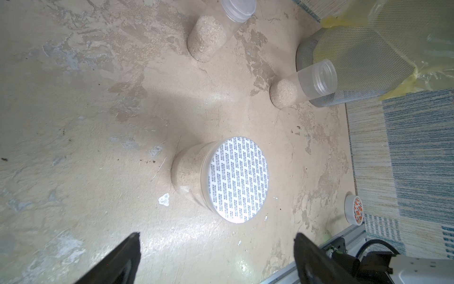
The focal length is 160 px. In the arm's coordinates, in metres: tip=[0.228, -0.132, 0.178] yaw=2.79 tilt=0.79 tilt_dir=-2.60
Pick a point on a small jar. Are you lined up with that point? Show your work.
Small jar: at (226, 14)
Where the gripper would land if lowered straight down: (159, 187)
Gap right in the image: about 0.053 m
Gap up in the image: about 0.211 m
Image right, in the arm's axes = (cos(yaw), sin(yaw)) = (cos(2.79), sin(2.79)) = (-0.939, 0.344)
Image up, in the arm's axes = (-sin(yaw), cos(yaw)) = (-0.344, -0.939)
Move = gap right * image right + gap up * image up = 0.053 * (-0.939, 0.344) + 0.211 * (-0.344, -0.939) = (-0.122, -0.180) m
Target = tip + move = (0.228, -0.132) + (-0.122, -0.180) = (0.106, -0.312) m
Distance to move = sqrt((-0.122)^2 + (-0.180)^2) = 0.217 m
Lined up (within 0.02 m)? 0.217 >= 0.02, so no
